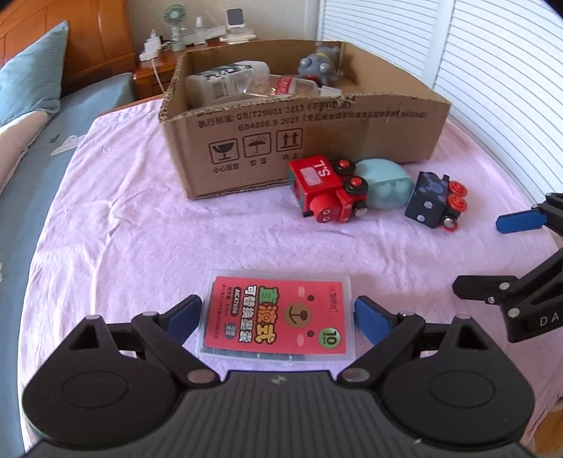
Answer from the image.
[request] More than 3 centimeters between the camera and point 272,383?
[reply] yes
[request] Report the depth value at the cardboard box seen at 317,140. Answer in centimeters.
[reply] 19.1 centimeters.
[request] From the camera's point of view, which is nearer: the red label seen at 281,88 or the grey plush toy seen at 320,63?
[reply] I'd say the red label.
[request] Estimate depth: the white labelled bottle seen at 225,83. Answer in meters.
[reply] Roughly 0.238 meters from the viewpoint.
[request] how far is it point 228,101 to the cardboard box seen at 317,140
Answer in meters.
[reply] I'd say 0.126 meters.
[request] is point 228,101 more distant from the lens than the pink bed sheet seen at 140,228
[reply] yes
